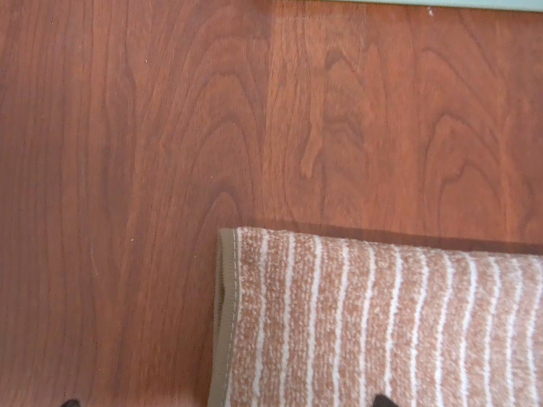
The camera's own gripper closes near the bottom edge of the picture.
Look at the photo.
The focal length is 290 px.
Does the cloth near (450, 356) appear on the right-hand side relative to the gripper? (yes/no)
Yes.

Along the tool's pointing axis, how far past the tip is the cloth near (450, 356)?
4.5 cm ahead.

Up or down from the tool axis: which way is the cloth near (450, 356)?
The gripper should go down.

